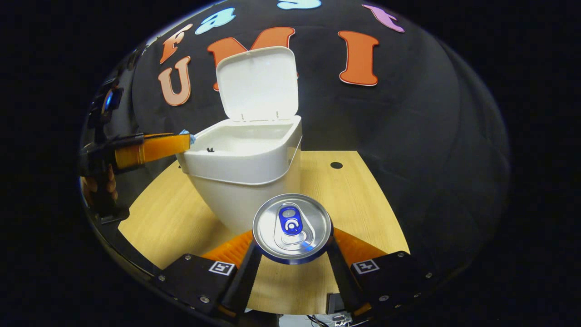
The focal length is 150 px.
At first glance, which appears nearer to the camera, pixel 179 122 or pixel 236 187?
pixel 236 187

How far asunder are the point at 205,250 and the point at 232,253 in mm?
295

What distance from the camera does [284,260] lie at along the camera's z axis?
3.92 inches

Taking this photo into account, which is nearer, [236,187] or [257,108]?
[236,187]

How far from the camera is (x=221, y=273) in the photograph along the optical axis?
62 millimetres

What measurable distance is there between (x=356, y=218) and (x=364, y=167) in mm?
287

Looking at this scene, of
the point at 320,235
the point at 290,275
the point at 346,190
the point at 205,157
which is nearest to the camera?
the point at 320,235

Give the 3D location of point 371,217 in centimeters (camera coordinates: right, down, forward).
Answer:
(23.8, 13.0, 36.8)

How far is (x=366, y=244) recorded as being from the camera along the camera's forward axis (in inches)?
3.83

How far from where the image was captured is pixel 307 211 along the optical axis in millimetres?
126

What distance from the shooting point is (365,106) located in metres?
0.48

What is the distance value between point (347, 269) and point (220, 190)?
7.63 inches

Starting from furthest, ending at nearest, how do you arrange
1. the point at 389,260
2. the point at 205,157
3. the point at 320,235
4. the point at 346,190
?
the point at 346,190, the point at 205,157, the point at 320,235, the point at 389,260

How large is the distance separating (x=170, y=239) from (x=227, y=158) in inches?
15.67

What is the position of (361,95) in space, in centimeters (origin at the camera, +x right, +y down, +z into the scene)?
(27.7, -35.9, 44.5)

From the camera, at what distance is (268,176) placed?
17.5cm

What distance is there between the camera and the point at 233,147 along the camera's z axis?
0.35 meters

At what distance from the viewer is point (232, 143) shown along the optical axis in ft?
1.13

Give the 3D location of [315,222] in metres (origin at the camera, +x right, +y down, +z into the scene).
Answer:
(0.023, 0.043, 0.119)

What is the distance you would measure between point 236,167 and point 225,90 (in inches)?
9.74

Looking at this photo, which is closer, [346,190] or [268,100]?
[268,100]

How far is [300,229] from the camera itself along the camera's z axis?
0.11 m

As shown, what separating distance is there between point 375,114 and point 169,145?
0.67 meters
